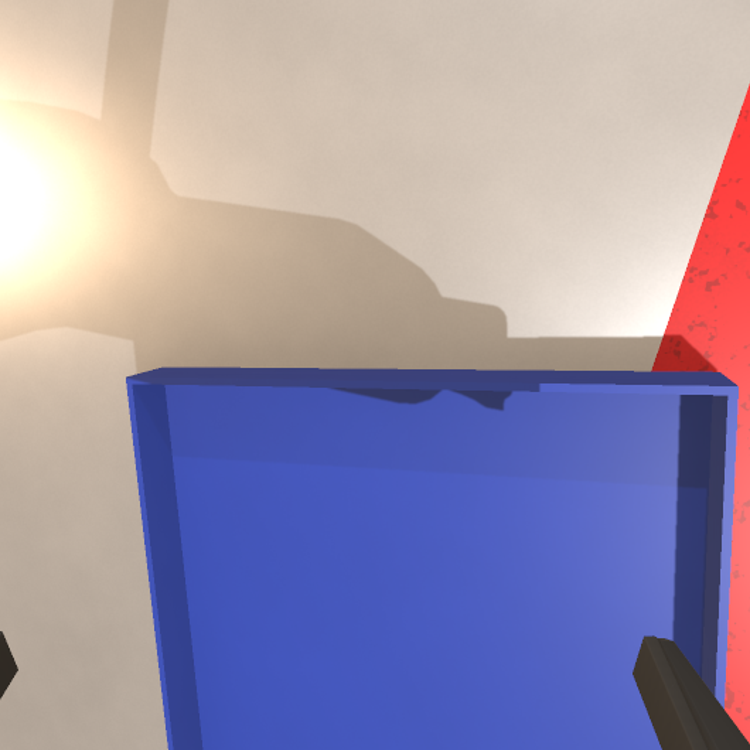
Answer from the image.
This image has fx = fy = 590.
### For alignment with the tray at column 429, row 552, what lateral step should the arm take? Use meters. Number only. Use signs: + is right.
0.023

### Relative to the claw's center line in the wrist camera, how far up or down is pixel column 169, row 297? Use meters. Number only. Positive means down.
-0.020

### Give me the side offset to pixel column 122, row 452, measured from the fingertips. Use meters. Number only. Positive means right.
-0.087

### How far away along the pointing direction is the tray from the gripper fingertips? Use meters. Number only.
0.067

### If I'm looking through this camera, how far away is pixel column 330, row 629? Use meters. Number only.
0.196

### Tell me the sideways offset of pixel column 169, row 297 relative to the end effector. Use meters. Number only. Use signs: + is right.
-0.064

